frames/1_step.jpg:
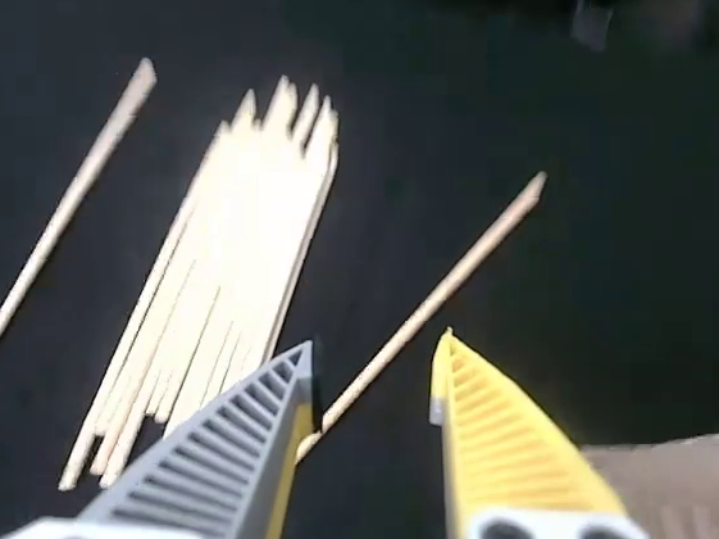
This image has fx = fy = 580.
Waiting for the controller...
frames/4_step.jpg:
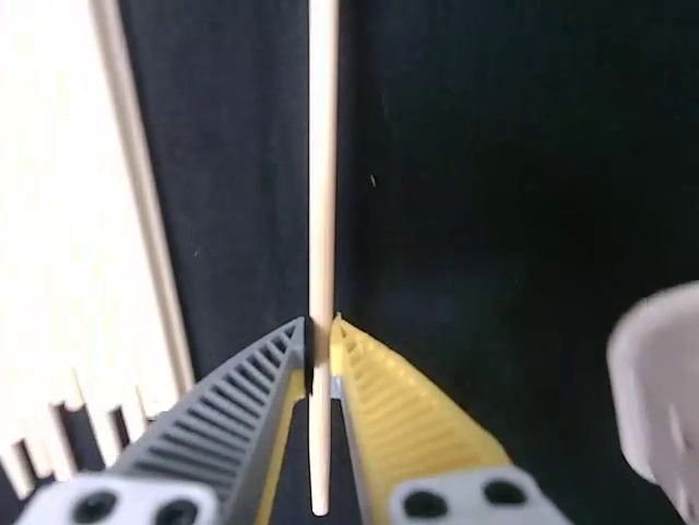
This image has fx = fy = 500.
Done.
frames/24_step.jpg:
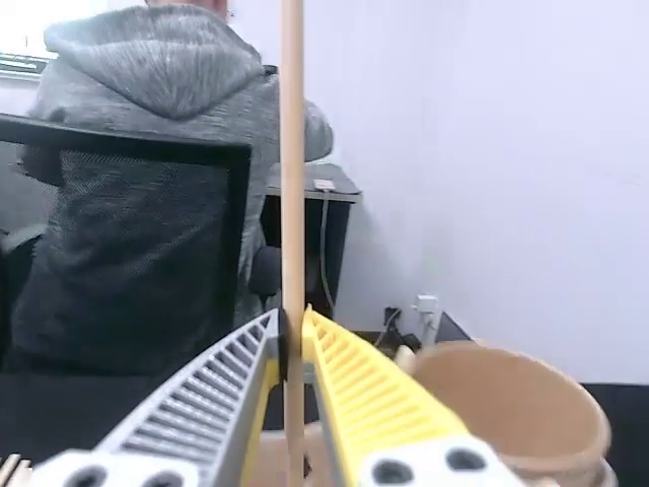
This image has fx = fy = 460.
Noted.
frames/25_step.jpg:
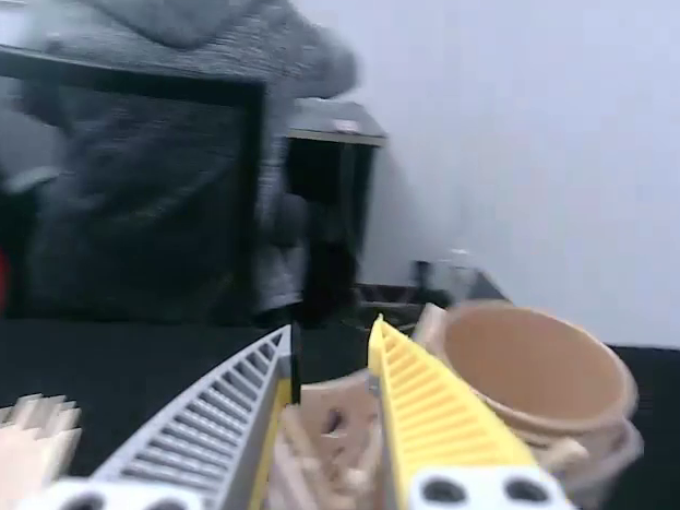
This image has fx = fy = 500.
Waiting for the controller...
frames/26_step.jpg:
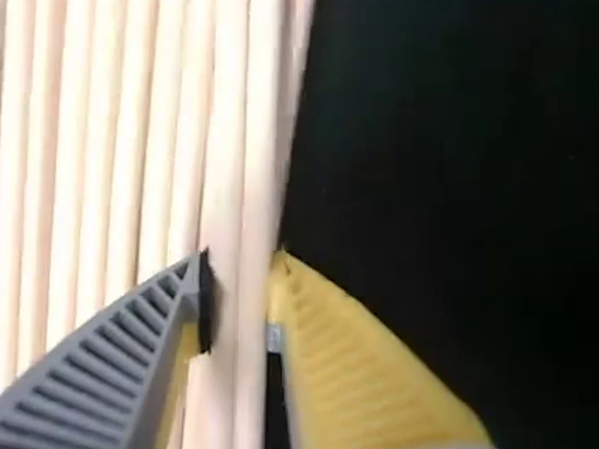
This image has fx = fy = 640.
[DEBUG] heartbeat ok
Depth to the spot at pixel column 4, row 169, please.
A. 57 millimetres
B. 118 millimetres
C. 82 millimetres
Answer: B
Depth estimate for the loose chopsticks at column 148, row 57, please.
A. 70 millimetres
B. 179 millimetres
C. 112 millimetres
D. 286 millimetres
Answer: C
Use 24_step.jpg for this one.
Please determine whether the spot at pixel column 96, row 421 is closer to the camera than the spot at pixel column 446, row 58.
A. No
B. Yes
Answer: B
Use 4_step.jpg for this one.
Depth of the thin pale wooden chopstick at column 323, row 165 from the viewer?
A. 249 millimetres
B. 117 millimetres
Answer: B
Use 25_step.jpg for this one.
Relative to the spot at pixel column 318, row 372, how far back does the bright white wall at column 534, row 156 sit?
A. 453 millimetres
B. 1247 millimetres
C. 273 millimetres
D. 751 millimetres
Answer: D
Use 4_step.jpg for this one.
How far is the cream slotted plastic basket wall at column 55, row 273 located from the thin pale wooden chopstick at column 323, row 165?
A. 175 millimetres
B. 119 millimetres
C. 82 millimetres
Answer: C
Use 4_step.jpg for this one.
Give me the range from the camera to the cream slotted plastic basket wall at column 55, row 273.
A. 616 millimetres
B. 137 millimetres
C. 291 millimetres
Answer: B
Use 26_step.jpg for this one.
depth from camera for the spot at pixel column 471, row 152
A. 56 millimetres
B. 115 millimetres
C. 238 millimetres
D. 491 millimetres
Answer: B
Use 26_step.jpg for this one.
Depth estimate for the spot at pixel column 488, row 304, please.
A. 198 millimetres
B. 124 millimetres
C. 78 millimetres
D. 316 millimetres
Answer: B
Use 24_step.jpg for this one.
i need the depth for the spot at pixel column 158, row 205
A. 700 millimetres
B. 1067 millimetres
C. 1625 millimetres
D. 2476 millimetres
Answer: A
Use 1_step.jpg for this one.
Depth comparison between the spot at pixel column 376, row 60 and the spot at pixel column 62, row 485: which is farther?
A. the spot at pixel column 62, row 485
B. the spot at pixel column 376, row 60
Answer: B
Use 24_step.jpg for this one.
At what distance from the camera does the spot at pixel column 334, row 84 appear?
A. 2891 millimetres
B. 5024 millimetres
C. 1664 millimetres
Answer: C
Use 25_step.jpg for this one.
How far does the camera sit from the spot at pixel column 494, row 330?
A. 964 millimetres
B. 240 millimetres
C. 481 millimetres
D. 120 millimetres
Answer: B
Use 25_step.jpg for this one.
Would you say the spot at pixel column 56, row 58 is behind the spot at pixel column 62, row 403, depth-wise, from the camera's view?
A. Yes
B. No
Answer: A
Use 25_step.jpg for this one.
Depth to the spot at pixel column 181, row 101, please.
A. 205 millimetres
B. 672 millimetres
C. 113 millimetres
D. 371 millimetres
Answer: B
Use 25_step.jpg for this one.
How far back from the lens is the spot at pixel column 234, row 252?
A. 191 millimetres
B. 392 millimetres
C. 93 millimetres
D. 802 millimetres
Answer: D
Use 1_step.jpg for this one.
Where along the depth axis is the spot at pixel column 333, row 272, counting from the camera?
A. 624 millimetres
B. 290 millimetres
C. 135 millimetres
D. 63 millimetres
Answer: B
